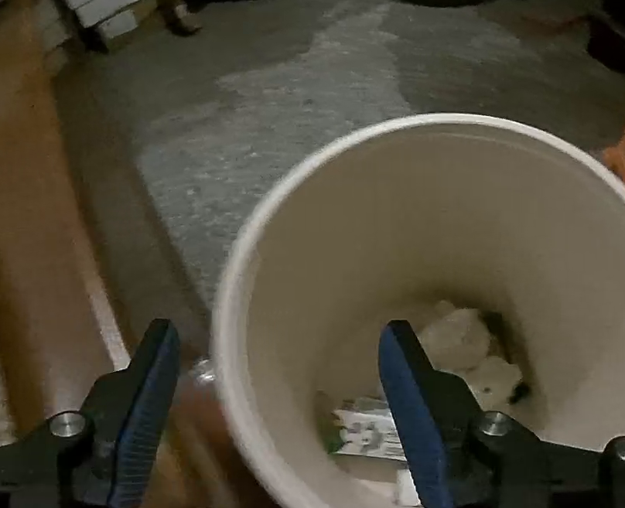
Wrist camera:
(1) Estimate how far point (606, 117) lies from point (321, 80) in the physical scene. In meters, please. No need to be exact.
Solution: 0.54 meters
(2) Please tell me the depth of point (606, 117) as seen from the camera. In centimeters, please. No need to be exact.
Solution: 71 centimeters
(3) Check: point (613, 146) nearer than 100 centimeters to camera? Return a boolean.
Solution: True
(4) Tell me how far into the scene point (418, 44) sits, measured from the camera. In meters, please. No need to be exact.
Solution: 0.86 meters
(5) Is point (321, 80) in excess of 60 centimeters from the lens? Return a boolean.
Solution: True
